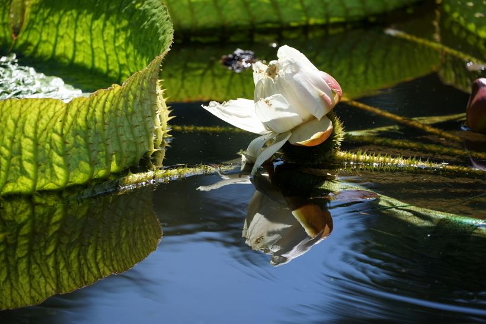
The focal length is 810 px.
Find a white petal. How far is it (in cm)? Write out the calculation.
Pixel: (238, 114)
Edge pixels: (209, 102), (268, 131)
Size in the image = sqrt((268 - 209)^2 + (131 - 102)^2) = 66 px
Real size ≈ 9.5 cm
Distance = focal length * real size / size in the image = 810 * 9.5 / 66 = 116.6 cm
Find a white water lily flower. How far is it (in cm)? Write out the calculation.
Pixel: (283, 105)
Edge pixels: (244, 129), (329, 76)
Size in the image = sqrt((329 - 244)^2 + (129 - 76)^2) = 100 px
Real size ≈ 14.0 cm
Distance = focal length * real size / size in the image = 810 * 14.0 / 100 = 113.4 cm
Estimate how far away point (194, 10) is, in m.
1.977
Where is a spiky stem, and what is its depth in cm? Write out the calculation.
Pixel: (403, 120)
Edge pixels: (341, 100), (462, 140)
Size in the image = sqrt((462 - 341)^2 + (140 - 100)^2) = 127 px
Real size ≈ 22.2 cm
Distance = focal length * real size / size in the image = 810 * 22.2 / 127 = 141.6 cm
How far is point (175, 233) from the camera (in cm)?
105.1
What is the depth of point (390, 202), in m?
1.096
